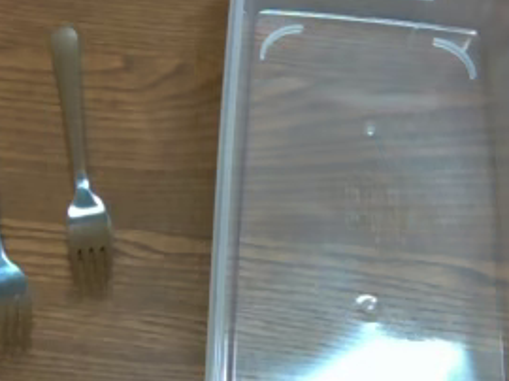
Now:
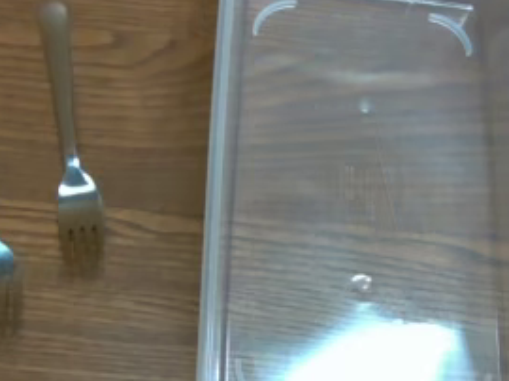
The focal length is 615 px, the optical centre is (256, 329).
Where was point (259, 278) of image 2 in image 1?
[265, 298]
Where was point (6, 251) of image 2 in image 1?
[16, 272]
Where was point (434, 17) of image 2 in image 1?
[438, 42]
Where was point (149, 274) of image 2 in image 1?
[157, 294]
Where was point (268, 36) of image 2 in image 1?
[275, 61]
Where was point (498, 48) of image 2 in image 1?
[501, 71]
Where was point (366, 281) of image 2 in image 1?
[372, 302]
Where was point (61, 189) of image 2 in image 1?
[71, 210]
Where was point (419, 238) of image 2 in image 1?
[424, 259]
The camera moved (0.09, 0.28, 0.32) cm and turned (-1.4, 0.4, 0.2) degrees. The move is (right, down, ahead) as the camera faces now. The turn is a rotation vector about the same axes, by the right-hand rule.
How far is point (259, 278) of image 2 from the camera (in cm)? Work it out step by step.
Match in image 1: (265, 298)
Lens distortion: small
Without the rotation = (265, 298) rotated by (1.4, -0.4, -0.2) degrees = (261, 283)
Disparity in y = 283 - 278 = 5 px, too small to triangulate
Estimated depth ≈ 35.2 cm
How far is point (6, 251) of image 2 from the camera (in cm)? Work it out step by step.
Match in image 1: (16, 272)
Lens distortion: small
Without the rotation = (16, 272) rotated by (1.4, -0.4, -0.2) degrees = (10, 257)
Disparity in y = 257 - 251 = 6 px, too small to triangulate
Estimated depth ≈ 34.1 cm
